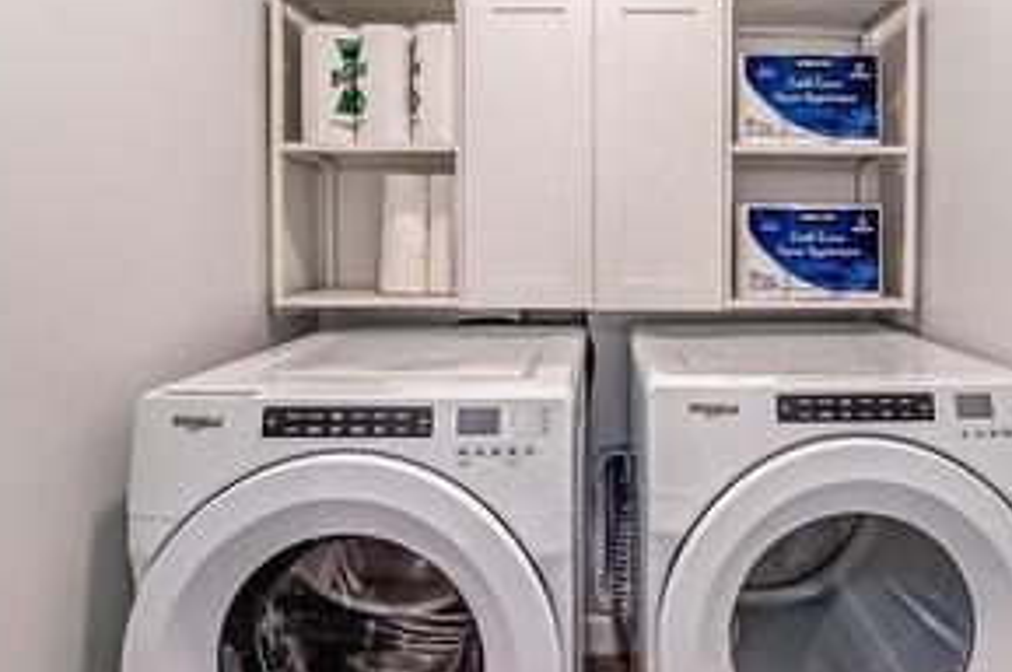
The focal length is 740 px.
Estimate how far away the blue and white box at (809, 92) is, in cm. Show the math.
Edges: (737, 97), (880, 97)
True size ≈ 35.3 cm
Size in the image = 880 − 737 = 143 px
Depth = focal length × true size ÷ size in the image = 740 × 35.3 ÷ 143 = 182.7 cm
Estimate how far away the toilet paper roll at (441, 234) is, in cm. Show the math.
Edges: (442, 173), (440, 296)
True size ≈ 31.1 cm
Size in the image = √((442 − 440)² + (296 − 173)²) = 123 px
Depth = focal length × true size ÷ size in the image = 740 × 31.1 ÷ 123 = 187.1 cm
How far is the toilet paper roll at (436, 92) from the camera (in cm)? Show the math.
Edges: (433, 22), (433, 146)
True size ≈ 30.1 cm
Size in the image = 146 − 22 = 124 px
Depth = focal length × true size ÷ size in the image = 740 × 30.1 ÷ 124 = 179.6 cm
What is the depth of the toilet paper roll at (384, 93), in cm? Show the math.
Edges: (384, 24), (384, 147)
True size ≈ 29.8 cm
Size in the image = 147 − 24 = 123 px
Depth = focal length × true size ÷ size in the image = 740 × 29.8 ÷ 123 = 179.3 cm
